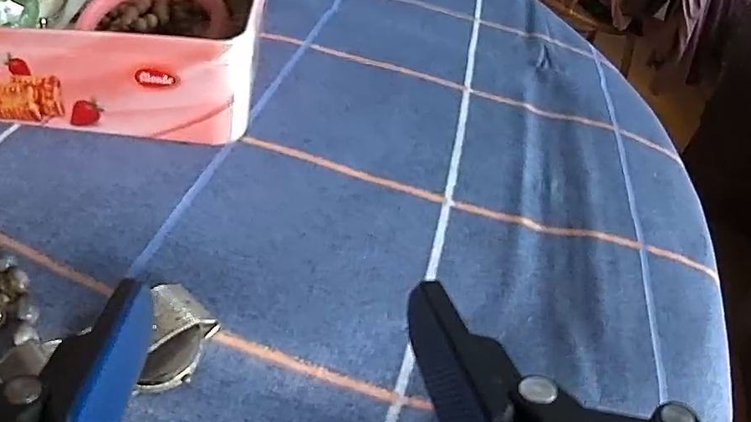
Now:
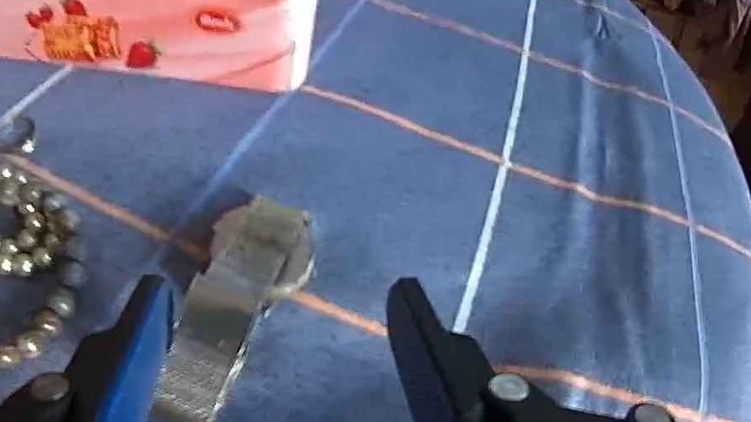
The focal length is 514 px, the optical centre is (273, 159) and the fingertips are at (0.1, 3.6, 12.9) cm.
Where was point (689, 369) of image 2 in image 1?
[646, 390]
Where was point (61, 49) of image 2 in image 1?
[7, 108]
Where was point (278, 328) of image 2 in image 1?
[226, 378]
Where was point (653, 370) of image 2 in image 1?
[608, 395]
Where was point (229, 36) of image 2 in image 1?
[168, 92]
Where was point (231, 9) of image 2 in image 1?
[169, 66]
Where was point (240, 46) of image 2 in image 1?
[179, 102]
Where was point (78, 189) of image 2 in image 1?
[26, 248]
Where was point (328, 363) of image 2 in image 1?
[276, 409]
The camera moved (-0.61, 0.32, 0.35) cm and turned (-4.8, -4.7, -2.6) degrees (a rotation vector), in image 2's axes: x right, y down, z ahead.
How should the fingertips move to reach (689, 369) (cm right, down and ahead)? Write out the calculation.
In image 1: (646, 390)
Lens distortion: too large to triangulate
Estimated depth ≈ 11.4 cm
Right of the camera ≈ 13.4 cm
Down from the camera ≈ 6.8 cm
Offset = (right, down, depth) - fingertips = (13.4, 6.8, 11.4) - (0.1, 3.6, 12.9) = (13.3, 3.2, -1.5) cm
Between the fingers? no
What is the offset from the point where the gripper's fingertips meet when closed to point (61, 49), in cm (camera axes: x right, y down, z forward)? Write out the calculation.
In image 1: (7, 108)
Lens distortion: too large to triangulate
Estimated depth ≈ 20.3 cm
Right of the camera ≈ -9.1 cm
Down from the camera ≈ -4.7 cm
Offset = (right, down, depth) - fingertips = (-9.1, -4.7, 20.3) - (0.1, 3.6, 12.9) = (-9.2, -8.3, 7.4) cm
Between the fingers? no
